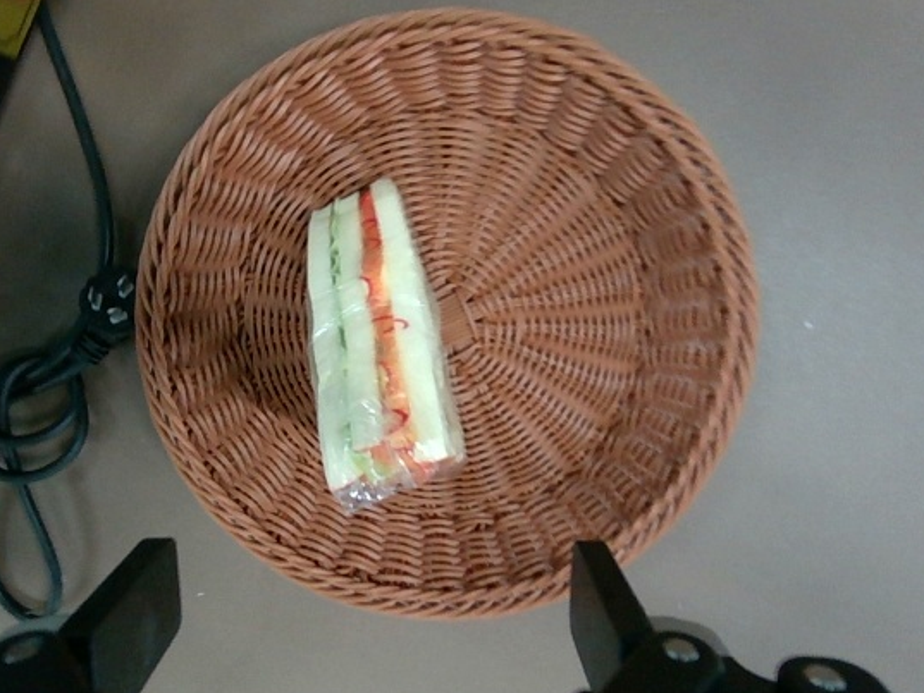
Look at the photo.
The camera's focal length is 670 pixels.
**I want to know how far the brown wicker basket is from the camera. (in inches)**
13.6

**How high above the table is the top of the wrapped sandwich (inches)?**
5.0

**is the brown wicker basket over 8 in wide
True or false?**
True

